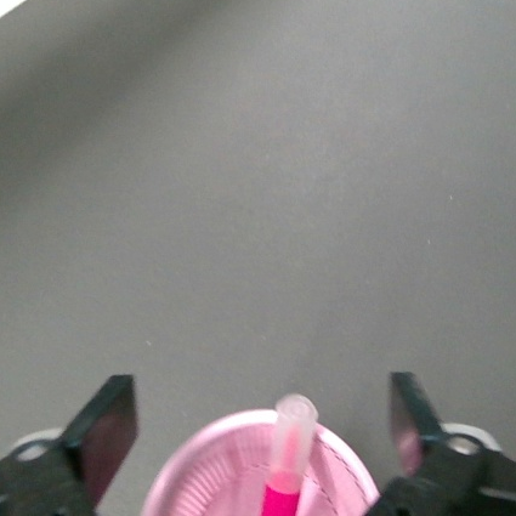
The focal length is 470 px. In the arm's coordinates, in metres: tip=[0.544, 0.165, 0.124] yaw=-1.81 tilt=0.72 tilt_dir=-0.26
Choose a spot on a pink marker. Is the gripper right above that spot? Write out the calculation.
Pink marker: at (290, 453)
Spot straight below the gripper: (268, 430)
Offset right in the picture ≈ 0.009 m
Offset up in the picture ≈ -0.007 m
Picture right, in the arm's axes = (cos(yaw), sin(yaw)) = (cos(-1.81), sin(-1.81)) = (-0.237, -0.972)
Picture up, in the arm's axes = (-sin(yaw), cos(yaw)) = (0.972, -0.237)
Move = offset right × picture right + offset up × picture up = 0.009 × (-0.237, -0.972) + (-0.007) × (0.972, -0.237) = (-0.009, -0.007) m
Target = tip + move = (0.544, 0.165) + (-0.009, -0.007) = (0.535, 0.158) m
Length of the move = √((-0.009)² + (-0.007)²) = 0.011 m
Lined up (within 0.02 m)? 0.011 < 0.02, so yes
